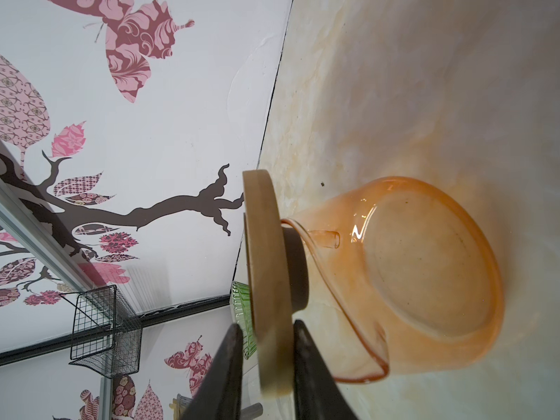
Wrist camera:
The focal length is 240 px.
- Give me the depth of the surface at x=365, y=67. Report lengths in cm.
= 17.5
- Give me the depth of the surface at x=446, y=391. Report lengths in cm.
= 15.3
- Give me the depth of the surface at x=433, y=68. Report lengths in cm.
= 13.3
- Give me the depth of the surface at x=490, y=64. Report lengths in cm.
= 11.0
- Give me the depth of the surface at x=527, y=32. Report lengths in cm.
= 9.9
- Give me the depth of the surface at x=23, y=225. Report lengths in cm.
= 37.3
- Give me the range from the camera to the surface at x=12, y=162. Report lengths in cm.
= 33.4
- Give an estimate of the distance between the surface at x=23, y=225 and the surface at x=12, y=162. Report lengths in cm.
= 10.4
